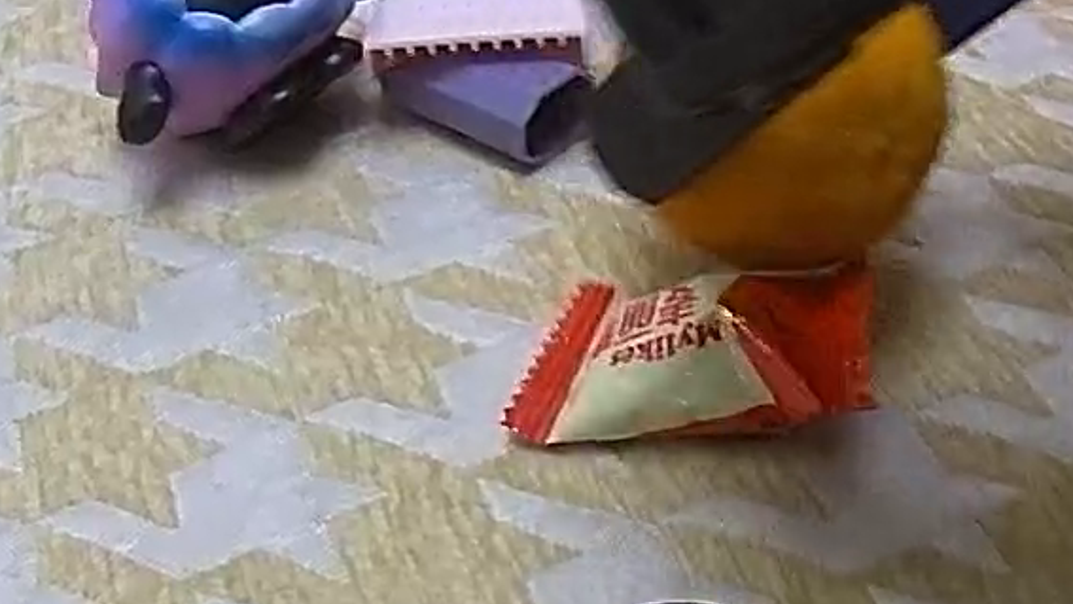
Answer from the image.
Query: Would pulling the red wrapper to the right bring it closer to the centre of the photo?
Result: No
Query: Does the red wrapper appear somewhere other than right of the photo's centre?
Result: No
